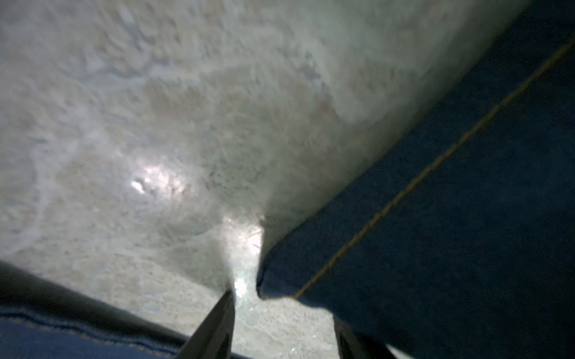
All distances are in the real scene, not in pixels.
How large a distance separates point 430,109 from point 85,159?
0.108 metres

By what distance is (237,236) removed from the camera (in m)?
0.079

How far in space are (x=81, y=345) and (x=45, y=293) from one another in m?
0.032

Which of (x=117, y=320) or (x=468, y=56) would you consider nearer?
(x=468, y=56)

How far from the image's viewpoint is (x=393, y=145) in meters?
0.071

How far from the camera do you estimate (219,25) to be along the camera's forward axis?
0.162ft

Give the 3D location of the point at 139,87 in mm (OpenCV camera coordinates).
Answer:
(-38, -24, 53)

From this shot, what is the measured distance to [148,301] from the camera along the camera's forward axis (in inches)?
3.49

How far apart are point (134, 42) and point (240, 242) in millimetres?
65

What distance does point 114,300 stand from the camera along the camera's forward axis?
8.6 cm

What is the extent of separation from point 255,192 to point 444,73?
0.070 meters

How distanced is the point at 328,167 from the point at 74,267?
0.100 meters

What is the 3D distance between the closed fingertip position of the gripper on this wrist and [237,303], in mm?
22

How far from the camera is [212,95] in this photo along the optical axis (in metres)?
0.056

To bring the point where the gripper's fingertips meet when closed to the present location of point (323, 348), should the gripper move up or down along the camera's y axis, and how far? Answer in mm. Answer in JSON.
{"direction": "down", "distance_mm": 47}

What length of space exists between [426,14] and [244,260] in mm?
97

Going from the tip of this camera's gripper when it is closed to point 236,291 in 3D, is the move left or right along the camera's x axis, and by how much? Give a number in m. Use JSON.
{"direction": "left", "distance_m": 0.021}

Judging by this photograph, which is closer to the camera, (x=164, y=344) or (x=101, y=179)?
(x=101, y=179)

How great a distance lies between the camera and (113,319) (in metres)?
0.091

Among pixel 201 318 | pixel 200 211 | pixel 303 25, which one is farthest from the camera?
pixel 201 318

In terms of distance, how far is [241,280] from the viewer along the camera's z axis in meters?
0.091

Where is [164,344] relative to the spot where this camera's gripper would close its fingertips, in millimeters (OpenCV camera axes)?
(-59, 24, 7)

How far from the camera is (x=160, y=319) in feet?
0.312

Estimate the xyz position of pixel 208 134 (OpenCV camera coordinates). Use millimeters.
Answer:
(-23, -14, 61)

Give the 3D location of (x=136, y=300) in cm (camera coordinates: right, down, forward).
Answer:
(-6.4, 4.7, 8.7)

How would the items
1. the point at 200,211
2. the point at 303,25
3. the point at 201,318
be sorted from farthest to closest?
1. the point at 201,318
2. the point at 200,211
3. the point at 303,25

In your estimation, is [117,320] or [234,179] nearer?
[234,179]
